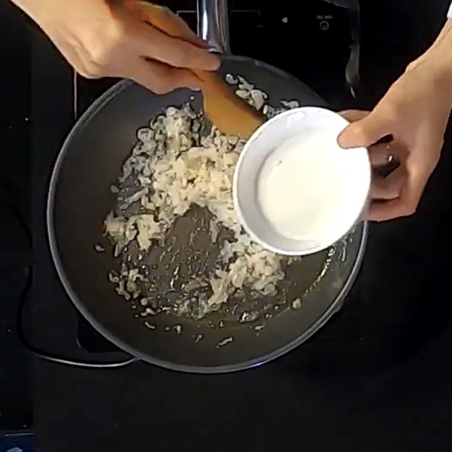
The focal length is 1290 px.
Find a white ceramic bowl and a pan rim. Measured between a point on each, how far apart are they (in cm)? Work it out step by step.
White ceramic bowl: pixel (343, 165), depth: about 99.3 cm
Pan rim: pixel (125, 345), depth: about 106.7 cm
Difference in the image plane: about 22.7 cm
Depth difference = 106.7 - 99.3 = 7.4 cm
Distance = sqrt(difference in the image plane^2 + depth difference^2) = sqrt(22.7^2 + 7.4^2) = 23.9 cm
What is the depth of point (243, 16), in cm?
111.5
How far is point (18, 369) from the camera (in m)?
1.333
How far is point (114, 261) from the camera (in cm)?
112.6
